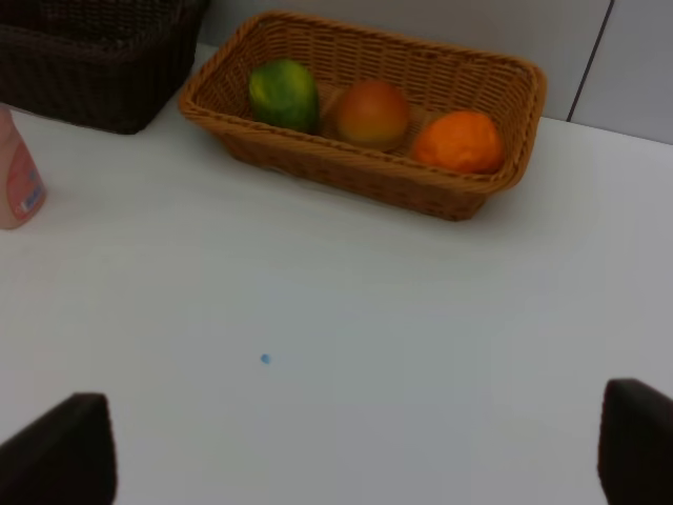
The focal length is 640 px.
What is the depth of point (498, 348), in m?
0.453
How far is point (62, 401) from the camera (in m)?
0.407
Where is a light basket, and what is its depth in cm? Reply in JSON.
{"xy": [358, 175], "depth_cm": 51.7}
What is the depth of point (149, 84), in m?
0.562
